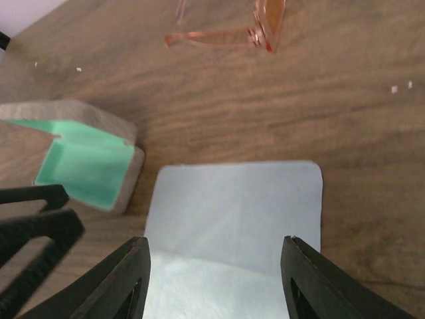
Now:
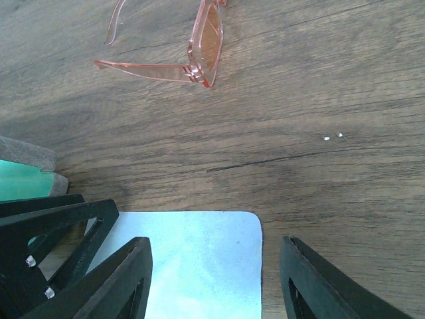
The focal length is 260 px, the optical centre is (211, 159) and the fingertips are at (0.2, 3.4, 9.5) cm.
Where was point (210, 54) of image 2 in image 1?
[272, 22]
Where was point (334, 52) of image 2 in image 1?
[406, 3]
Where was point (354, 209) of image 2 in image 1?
[424, 154]
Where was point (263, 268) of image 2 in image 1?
[323, 213]
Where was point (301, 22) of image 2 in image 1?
out of view
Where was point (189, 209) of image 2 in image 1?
[251, 161]
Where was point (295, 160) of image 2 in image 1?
[359, 112]
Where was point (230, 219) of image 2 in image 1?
[290, 169]
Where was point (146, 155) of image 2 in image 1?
[210, 117]
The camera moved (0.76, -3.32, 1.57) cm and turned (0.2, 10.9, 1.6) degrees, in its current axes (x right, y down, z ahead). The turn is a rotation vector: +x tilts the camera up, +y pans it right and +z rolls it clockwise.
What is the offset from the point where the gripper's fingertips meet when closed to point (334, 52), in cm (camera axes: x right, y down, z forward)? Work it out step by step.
Same point in image 1: (406, 3)
Lens distortion: small
Without the rotation = (406, 3) rotated by (-0.2, -10.9, -1.6) degrees = (334, 17)
Disparity in y = 17 - 52 = -35 px
Pixels from centre = 17 - 159 = -142 px
Depth = (focal length * move down - pixels from centre * move ahead) / disparity = (260 * (-3.32) - (-142) * 1.57) / (-35) = (-863.2 - (-222.94)) / (-35) = -640.26 / (-35) = 18.3 cm
Right of the camera ~ 8.8 cm
Down from the camera ~ -7.6 cm
From the fingertips = (right, down, depth) - fingertips = (8.8, -7.6, 18.3) - (0.2, 3.4, 9.5) = (8.6, -11.0, 8.8) cm
Between the fingers? no
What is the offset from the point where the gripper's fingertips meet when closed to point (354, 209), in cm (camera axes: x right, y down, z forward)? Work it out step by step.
Same point in image 1: (424, 154)
Lens distortion: small
Without the rotation = (424, 154) rotated by (-0.2, -10.9, -1.6) degrees = (352, 151)
Disparity in y = 151 - 209 = -58 px
Pixels from centre = 151 - 159 = -8 px
Depth = (focal length * move down - pixels from centre * move ahead) / disparity = (260 * (-3.32) - (-8) * 1.57) / (-58) = (-863.2 - (-12.56)) / (-58) = -850.64 / (-58) = 14.7 cm
Right of the camera = (x - centre x) * depth / focal length = (354 - 211) * 14.7 / 260 = 8.1 cm
Down from the camera = (y - centre y) * depth / focal length = (209 - 159) * 14.7 / 260 = 2.8 cm
From the fingertips = (right, down, depth) - fingertips = (8.1, 2.8, 14.7) - (0.2, 3.4, 9.5) = (7.9, -0.6, 5.2) cm
Between the fingers? no
